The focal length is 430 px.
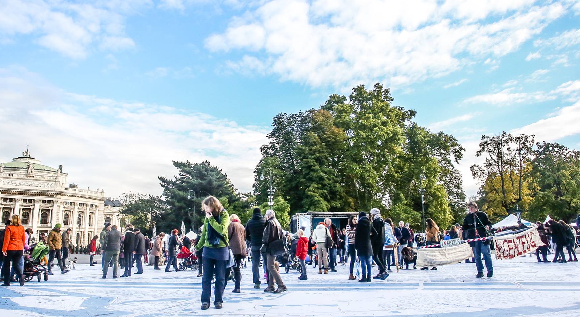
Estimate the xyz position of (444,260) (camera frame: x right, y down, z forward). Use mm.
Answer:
(5333, 3525, 15059)

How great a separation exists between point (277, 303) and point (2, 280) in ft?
28.8

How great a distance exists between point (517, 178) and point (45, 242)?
157ft

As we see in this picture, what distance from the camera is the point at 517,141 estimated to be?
152ft

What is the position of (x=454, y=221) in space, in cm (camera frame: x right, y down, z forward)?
(1696, 651, 4496)

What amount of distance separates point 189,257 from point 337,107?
24.3 meters

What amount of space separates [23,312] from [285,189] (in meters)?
34.4

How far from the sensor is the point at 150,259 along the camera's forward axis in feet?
79.9

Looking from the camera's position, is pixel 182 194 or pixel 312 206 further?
pixel 182 194

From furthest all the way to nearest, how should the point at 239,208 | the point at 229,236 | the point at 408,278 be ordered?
the point at 239,208 > the point at 408,278 > the point at 229,236

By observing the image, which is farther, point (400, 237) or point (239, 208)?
point (239, 208)

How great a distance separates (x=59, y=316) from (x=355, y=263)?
15428 millimetres

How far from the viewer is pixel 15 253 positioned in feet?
32.7

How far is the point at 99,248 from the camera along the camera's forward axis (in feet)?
226

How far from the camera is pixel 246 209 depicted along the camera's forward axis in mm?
45124

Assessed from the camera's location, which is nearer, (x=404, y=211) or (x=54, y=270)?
(x=54, y=270)

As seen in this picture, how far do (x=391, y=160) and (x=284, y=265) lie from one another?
19879 mm

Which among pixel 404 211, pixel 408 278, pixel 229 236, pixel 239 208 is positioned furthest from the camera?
pixel 239 208

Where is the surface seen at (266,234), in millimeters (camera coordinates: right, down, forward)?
(-484, 1553, 8727)

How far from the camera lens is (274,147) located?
44056 mm

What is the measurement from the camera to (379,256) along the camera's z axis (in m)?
11.1

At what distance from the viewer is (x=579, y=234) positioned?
28.1 meters

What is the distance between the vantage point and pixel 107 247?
42.6ft
